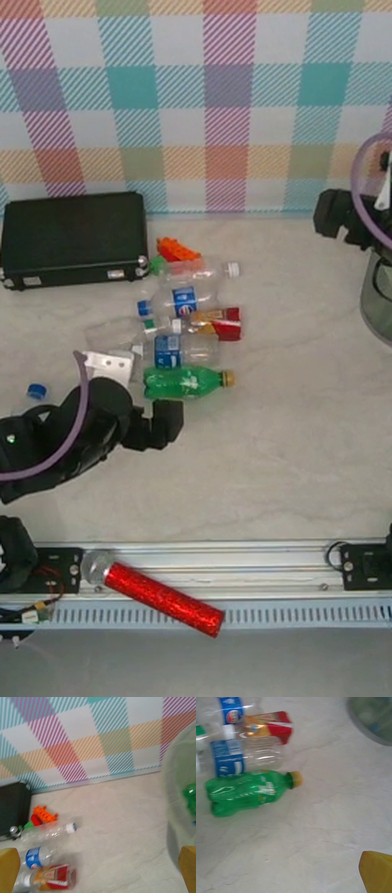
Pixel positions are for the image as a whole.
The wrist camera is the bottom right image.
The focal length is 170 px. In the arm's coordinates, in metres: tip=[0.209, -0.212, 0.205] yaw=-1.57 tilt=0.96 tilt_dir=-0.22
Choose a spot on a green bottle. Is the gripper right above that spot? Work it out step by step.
Green bottle: at (247, 792)
Going straight down, the gripper lands at: (235, 875)
Gap right in the picture ~ 0.000 m
Gap up in the picture ~ 0.108 m
Picture right, in the arm's axes = (cos(yaw), sin(yaw)) = (cos(-1.57), sin(-1.57)) = (0.001, -1.000)
Picture up, in the arm's axes = (-sin(yaw), cos(yaw)) = (1.000, 0.001)
Move = gap right * picture right + gap up * picture up = 0.000 * (0.001, -1.000) + 0.108 * (1.000, 0.001) = (0.108, 0.000) m
New position = tip + move = (0.209, -0.212) + (0.108, 0.000) = (0.317, -0.212) m
Length of the move = sqrt(0.108**2 + 0.000**2) = 0.108 m
Lined up (within 0.02 m)? 0.108 >= 0.02, so no
